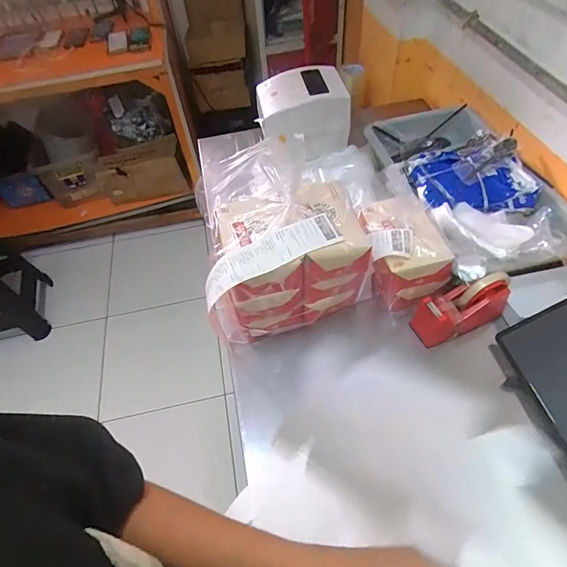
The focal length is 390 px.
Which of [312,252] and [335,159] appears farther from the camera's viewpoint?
[335,159]

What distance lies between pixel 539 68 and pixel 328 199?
1.603ft

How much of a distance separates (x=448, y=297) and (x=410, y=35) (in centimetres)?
77.1

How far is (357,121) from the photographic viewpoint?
128.7 cm

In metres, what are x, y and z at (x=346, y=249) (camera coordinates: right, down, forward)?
(0.096, -0.052, 0.591)

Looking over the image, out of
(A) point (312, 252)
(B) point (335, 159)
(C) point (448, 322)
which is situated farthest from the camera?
(B) point (335, 159)

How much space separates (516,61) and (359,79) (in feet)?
1.79

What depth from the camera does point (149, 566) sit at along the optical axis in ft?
0.89

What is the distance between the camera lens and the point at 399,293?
27.45 inches

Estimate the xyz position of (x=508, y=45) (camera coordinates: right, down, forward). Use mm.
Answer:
(456, -483, 788)

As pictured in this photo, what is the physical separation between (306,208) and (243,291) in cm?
16.7

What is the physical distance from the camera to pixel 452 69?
39.44 inches

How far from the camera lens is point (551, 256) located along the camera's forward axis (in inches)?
25.88

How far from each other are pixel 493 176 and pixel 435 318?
0.35 meters

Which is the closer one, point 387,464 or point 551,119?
point 387,464

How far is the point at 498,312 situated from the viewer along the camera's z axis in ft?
2.23

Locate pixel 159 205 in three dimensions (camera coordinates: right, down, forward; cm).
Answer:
(-65.5, -41.1, 204.8)

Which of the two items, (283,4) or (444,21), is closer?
(444,21)

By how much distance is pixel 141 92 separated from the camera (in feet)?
5.09

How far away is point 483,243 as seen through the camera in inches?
26.49

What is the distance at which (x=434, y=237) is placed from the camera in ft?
2.17

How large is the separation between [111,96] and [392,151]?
130.0 centimetres

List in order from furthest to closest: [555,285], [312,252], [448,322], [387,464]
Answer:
[555,285]
[448,322]
[312,252]
[387,464]
